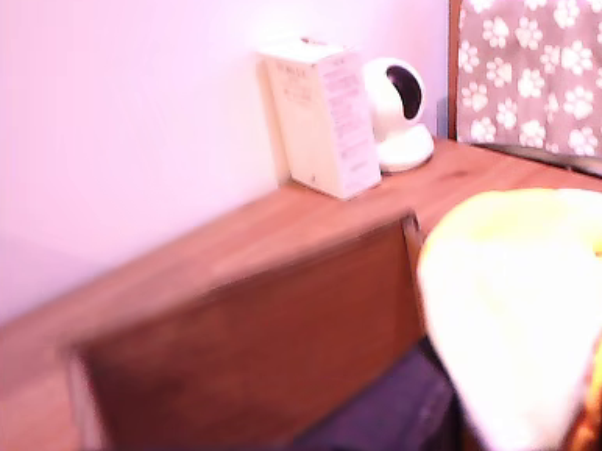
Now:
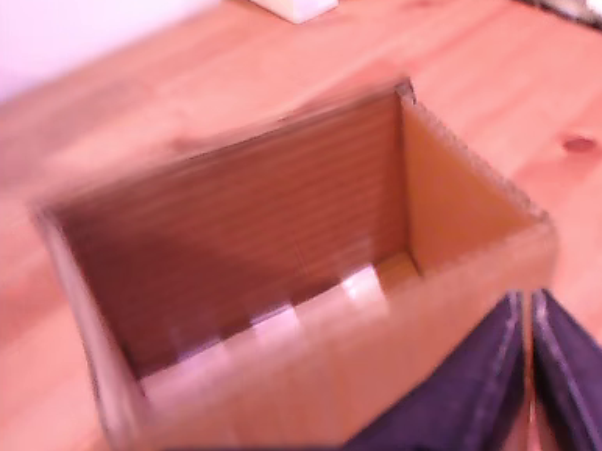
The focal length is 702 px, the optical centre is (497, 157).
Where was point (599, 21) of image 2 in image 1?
out of view
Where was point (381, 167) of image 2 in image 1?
[390, 296]
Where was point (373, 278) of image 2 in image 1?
hidden
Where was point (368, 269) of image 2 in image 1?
hidden
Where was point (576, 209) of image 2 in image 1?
out of view
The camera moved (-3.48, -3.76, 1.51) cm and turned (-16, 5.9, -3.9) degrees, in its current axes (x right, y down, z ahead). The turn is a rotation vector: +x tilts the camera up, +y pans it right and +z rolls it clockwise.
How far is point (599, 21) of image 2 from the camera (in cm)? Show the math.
Match in image 1: out of view, so can't triangulate
Estimated depth ≈ 69.9 cm
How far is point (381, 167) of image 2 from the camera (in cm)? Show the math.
Match in image 1: (390, 296)
Lens distortion: small
Corrected for the turn = (390, 296) rotated by (16, -5.9, 3.9) degrees = (314, 89)
Disparity in y = 89 − 167 = -78 px
Pixels from centre = 89 − 157 = -68 px
Depth = (focal length × move down − pixels from centre × move ahead) ÷ disparity = (702 × (-3.76) − (-68) × 1.51) ÷ (-78) = (-2639.52 − (-102.68)) ÷ (-78) = -2536.84 ÷ (-78) = 32.5 cm
